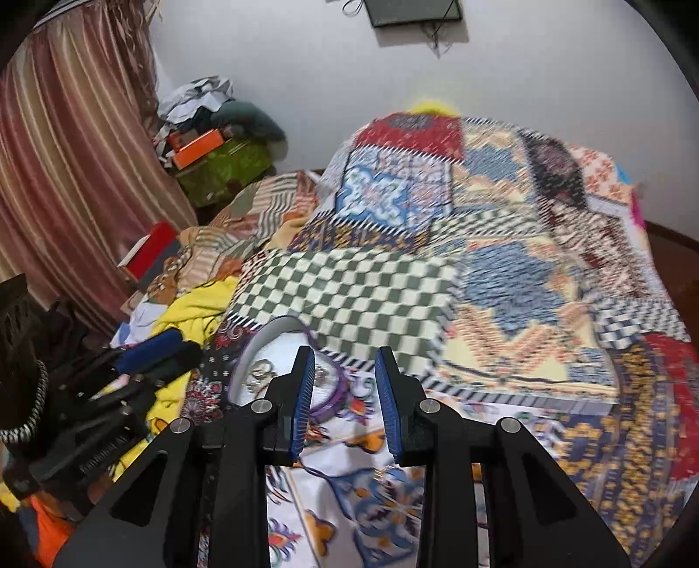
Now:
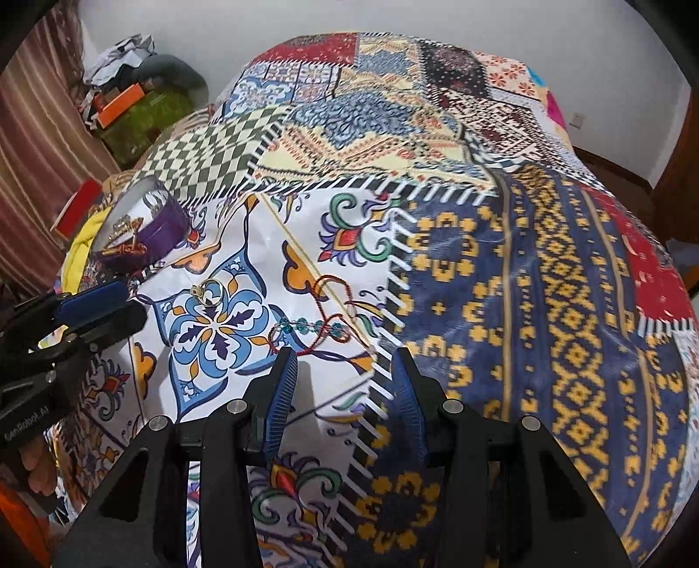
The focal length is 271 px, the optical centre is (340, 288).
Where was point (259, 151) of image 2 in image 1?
[438, 339]
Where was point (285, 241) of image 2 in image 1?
hidden
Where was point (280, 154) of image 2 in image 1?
[459, 345]
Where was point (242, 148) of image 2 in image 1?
[417, 325]
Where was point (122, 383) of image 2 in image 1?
[292, 541]
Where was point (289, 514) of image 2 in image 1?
out of view
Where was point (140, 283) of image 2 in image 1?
[303, 450]
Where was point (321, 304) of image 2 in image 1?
hidden
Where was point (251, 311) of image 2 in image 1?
hidden
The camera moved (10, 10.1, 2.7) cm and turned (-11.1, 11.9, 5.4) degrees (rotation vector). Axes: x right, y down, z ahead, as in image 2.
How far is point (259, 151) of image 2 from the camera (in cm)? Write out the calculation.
In image 1: (438, 339)
Lens distortion: too large to triangulate
Depth by eye: about 18.6 cm
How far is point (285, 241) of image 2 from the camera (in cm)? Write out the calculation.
In image 1: hidden, so can't triangulate
Depth by eye: about 15.8 cm
